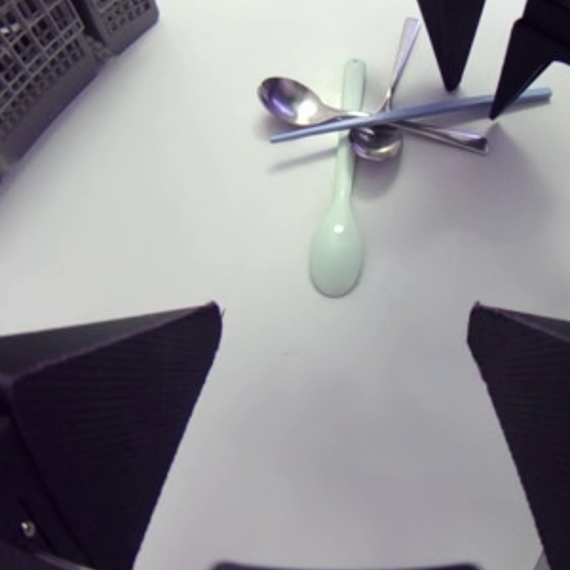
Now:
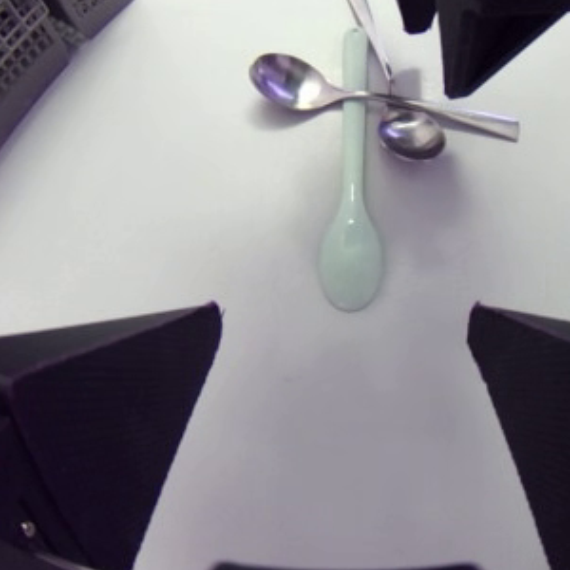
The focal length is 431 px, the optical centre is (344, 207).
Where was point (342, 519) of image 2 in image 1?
[323, 482]
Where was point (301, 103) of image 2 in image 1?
[300, 119]
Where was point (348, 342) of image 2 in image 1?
[334, 323]
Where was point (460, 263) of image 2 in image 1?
[433, 259]
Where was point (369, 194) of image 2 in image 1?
[357, 199]
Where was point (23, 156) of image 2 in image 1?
[52, 155]
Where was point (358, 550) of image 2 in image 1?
[336, 513]
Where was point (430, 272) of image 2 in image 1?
[407, 266]
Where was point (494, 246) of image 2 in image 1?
[464, 246]
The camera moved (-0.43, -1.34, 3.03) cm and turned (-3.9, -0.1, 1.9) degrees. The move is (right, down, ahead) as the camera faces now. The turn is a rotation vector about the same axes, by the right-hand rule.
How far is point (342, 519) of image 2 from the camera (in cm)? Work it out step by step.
Same point in image 1: (323, 482)
Lens distortion: too large to triangulate
Estimated depth ≈ 13.5 cm
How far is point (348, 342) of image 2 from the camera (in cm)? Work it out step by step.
Same point in image 1: (334, 323)
Lens distortion: small
With the camera's turn undone = (334, 323) rotated by (3.9, 0.1, -1.9) degrees = (338, 292)
Disparity in y = 292 − 342 = -50 px
Pixels from centre = 292 − 207 = 85 px
Depth = (focal length × move down − pixels from centre × move ahead) ÷ disparity = (431 × (-1.34) − 85 × 3.03) ÷ (-50) = (-577.54 − 257.55) ÷ (-50) = -835.09 ÷ (-50) = 16.7 cm
